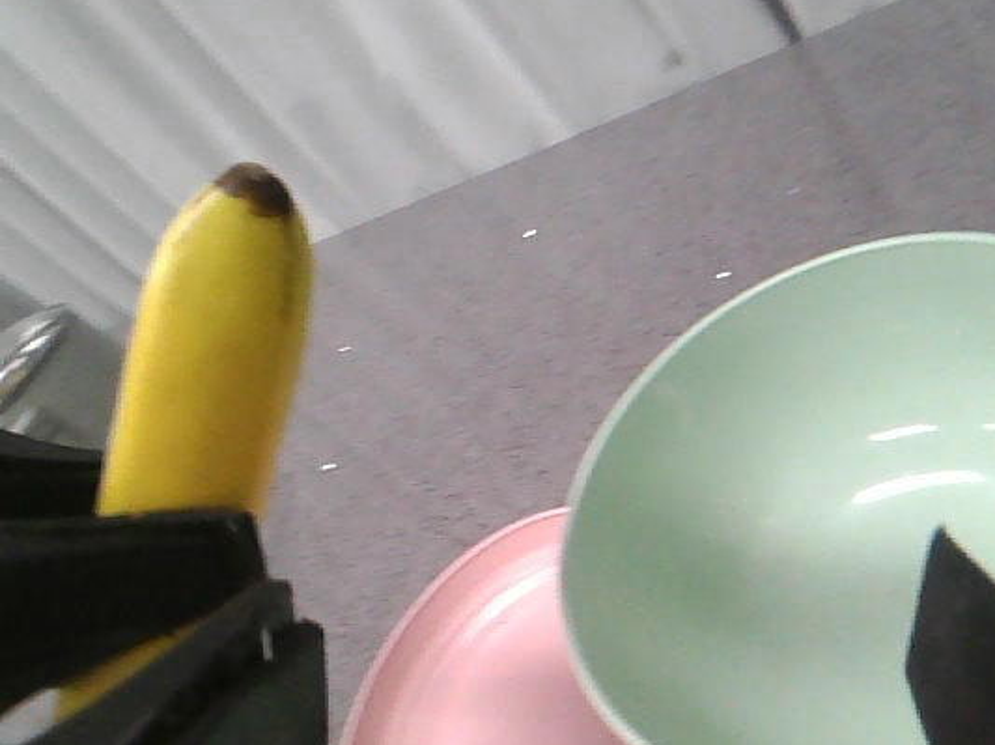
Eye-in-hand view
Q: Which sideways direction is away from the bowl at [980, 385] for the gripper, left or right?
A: Left
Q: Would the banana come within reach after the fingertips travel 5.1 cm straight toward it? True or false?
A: False
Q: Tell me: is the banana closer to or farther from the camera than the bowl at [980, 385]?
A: Closer
